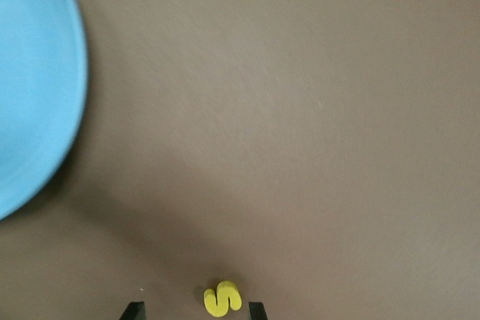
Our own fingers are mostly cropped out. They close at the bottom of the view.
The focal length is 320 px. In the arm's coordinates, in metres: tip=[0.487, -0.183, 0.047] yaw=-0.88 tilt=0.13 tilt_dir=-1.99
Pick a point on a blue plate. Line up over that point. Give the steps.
Blue plate: at (17, 52)
Going straight down, the gripper lands at: (195, 271)
Offset right in the picture ≈ -0.098 m
Offset up in the picture ≈ 0.141 m
Picture right, in the arm's axes = (cos(yaw), sin(yaw)) = (cos(-0.88), sin(-0.88)) = (0.637, -0.771)
Picture up, in the arm's axes = (-sin(yaw), cos(yaw)) = (0.771, 0.637)
Move = offset right × picture right + offset up × picture up = -0.098 × (0.637, -0.771) + 0.141 × (0.771, 0.637) = (0.046, 0.165) m
Goal = tip + move = (0.487, -0.183) + (0.046, 0.165) = (0.533, -0.018) m
Length of the move = √(0.046² + 0.165²) = 0.171 m
Lined up before moving (within 0.02 m)? 0.171 ≥ 0.02, so no
